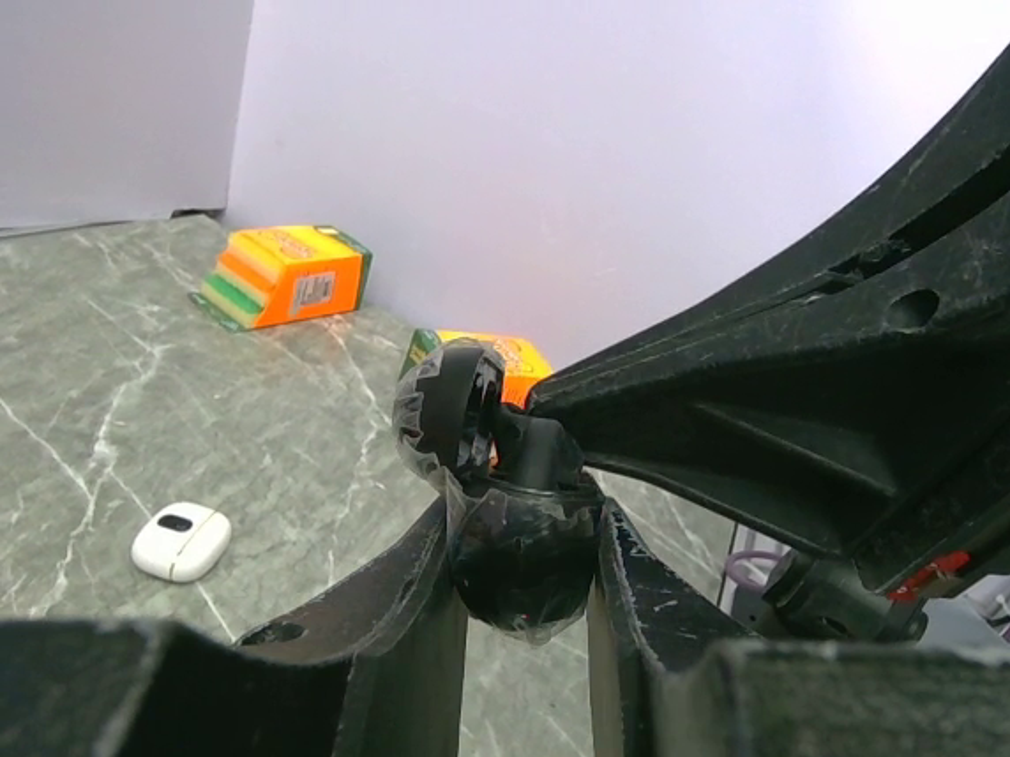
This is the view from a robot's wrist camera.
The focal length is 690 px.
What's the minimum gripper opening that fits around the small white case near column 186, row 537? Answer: 44 mm.
